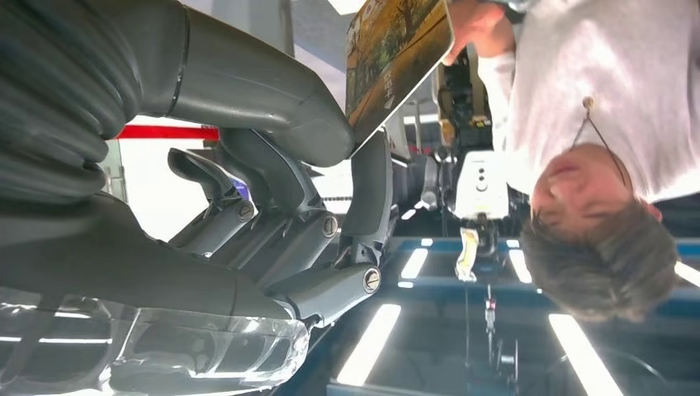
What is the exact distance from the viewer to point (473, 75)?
2039mm
